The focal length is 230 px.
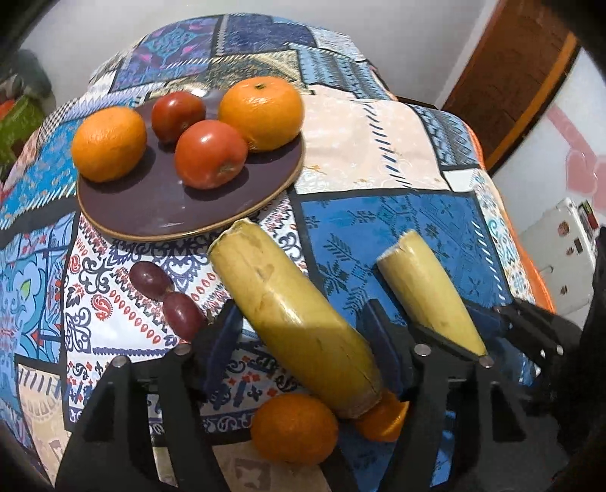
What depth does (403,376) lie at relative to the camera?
65mm

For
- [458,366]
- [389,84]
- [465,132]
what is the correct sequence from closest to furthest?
[458,366], [465,132], [389,84]

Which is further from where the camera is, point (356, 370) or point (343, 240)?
point (343, 240)

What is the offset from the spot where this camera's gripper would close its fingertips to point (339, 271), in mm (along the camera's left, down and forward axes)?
(-22, -18, 10)

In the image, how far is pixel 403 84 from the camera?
1.452 meters

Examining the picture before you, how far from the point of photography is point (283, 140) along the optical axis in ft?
0.532

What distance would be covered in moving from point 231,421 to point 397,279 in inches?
4.66

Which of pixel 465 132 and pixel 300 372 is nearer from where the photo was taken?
pixel 300 372

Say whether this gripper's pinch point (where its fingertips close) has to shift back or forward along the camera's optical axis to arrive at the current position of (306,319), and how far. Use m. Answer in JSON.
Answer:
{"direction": "back", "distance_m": 0.036}

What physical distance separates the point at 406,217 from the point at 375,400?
13.6 centimetres

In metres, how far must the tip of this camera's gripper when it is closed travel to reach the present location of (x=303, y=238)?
0.041

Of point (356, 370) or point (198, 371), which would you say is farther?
point (356, 370)

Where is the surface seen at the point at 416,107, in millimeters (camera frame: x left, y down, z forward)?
(-142, -172, 231)

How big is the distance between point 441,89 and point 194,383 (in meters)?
2.469

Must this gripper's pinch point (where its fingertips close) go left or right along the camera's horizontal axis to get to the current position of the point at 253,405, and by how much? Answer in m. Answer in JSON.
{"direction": "left", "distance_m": 0.025}

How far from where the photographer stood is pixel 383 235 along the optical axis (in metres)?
0.159

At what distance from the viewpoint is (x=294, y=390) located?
0.101 m

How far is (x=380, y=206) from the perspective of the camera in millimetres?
169

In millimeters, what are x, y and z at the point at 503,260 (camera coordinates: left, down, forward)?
(-220, 18, 185)

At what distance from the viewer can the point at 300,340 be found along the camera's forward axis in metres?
0.091

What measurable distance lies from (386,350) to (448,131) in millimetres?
269

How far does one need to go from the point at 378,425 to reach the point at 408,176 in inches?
7.87

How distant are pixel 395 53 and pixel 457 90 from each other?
72.0 cm

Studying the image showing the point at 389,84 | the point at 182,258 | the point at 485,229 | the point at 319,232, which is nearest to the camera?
the point at 182,258

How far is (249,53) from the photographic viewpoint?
32.1 cm

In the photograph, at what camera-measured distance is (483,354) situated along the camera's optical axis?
0.330 feet

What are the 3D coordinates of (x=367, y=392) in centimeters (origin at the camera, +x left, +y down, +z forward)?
(-2.7, 6.4, 8.3)
